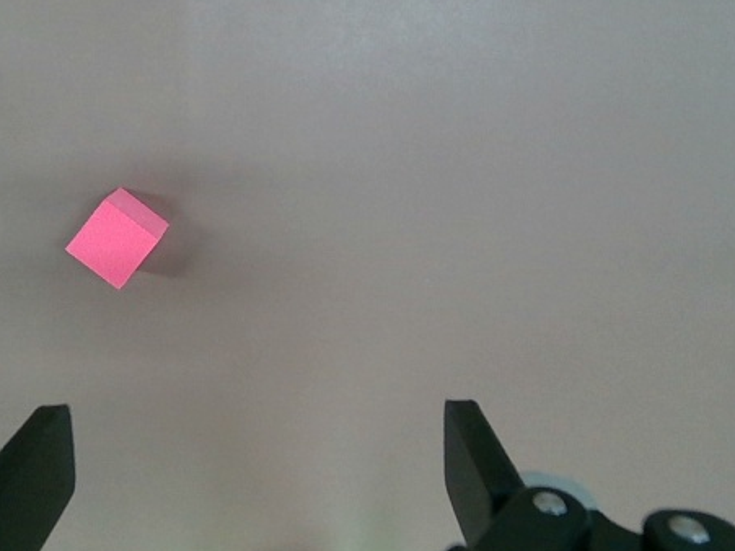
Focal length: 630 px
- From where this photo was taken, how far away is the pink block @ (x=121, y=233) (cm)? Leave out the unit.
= 55.7
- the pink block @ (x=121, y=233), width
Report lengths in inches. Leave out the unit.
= 2.3
